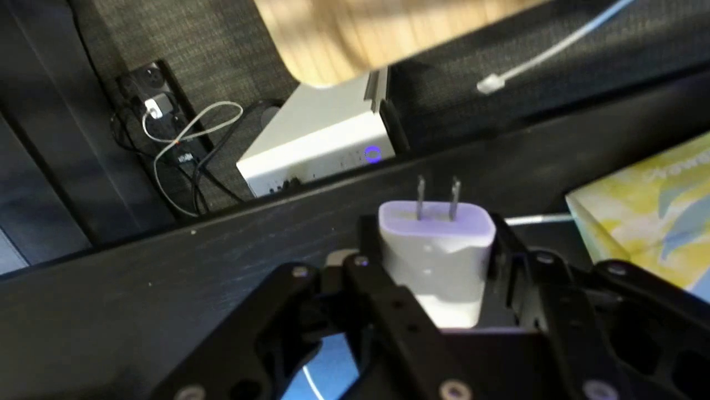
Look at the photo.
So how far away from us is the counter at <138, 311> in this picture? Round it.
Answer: 12 inches.
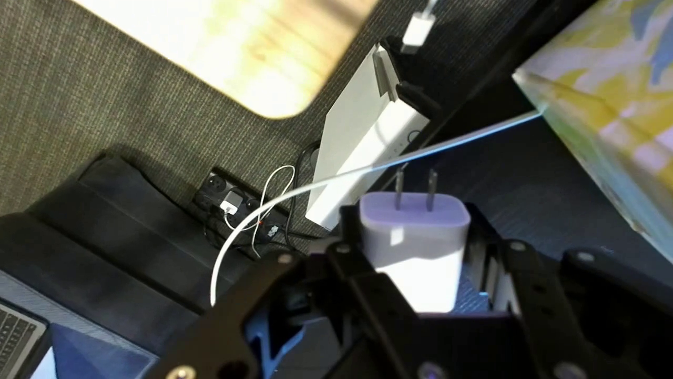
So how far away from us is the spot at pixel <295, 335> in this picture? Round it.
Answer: 5 inches.
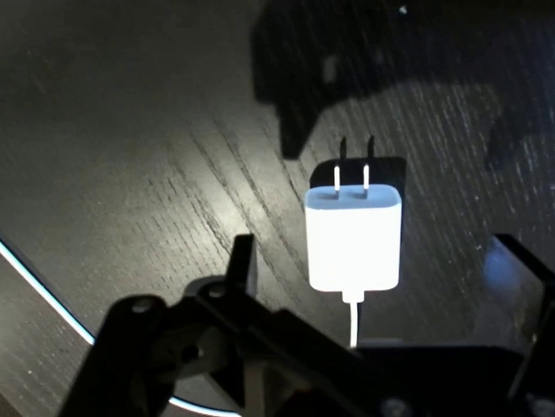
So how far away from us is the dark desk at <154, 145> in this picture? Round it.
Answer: 8 inches.
